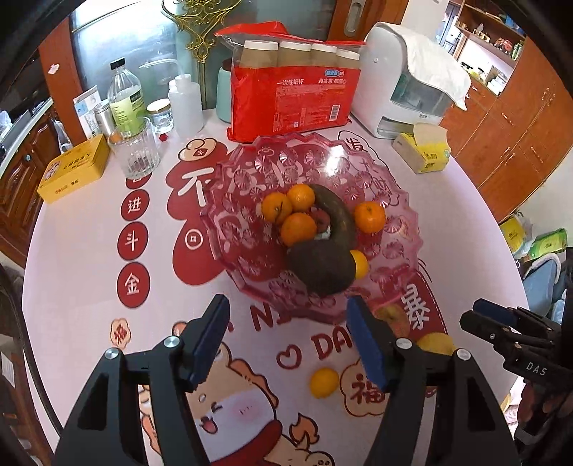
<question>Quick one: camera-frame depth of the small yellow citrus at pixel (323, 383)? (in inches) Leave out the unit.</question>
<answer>7.7</answer>
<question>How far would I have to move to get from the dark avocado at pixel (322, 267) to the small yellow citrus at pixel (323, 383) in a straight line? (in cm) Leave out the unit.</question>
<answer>12.4</answer>
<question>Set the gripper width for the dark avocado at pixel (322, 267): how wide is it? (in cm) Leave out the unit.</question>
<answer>6.2</answer>
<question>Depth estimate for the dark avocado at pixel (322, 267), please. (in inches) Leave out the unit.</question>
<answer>8.1</answer>
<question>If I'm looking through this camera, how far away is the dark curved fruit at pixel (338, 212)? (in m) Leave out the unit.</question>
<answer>0.293</answer>
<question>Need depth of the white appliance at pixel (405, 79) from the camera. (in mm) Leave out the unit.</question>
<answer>308</answer>
